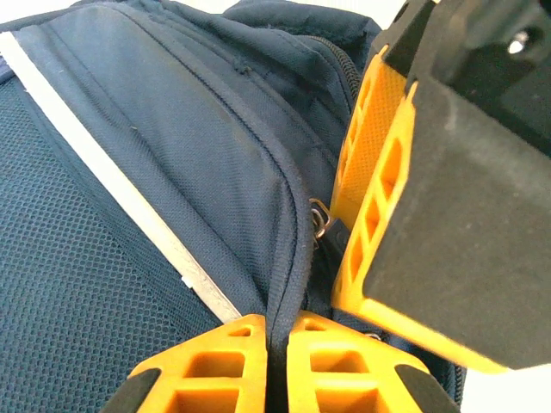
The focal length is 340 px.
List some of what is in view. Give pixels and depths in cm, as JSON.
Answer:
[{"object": "bag", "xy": [173, 129], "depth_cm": 11.7}]

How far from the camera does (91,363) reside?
0.347 feet

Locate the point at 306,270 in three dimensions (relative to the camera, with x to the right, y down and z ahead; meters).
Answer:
(0.009, 0.017, 0.087)

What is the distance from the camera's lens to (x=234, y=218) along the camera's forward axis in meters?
0.107

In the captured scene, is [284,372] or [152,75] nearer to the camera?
[284,372]

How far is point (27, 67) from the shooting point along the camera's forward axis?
0.462 ft

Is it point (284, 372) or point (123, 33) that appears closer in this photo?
point (284, 372)

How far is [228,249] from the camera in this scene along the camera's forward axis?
106 mm

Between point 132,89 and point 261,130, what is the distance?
0.184ft

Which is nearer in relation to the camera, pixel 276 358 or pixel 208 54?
pixel 276 358

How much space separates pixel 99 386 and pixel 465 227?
0.111 m

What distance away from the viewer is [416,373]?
0.060 m

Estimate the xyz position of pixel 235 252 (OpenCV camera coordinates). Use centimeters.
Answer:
(-1.2, 1.5, 10.7)

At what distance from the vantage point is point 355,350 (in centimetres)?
7.0

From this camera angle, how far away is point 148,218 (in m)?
0.111

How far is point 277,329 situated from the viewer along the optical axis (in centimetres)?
7.9

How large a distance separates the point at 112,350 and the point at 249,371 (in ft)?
0.216

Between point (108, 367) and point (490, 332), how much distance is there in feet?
0.347
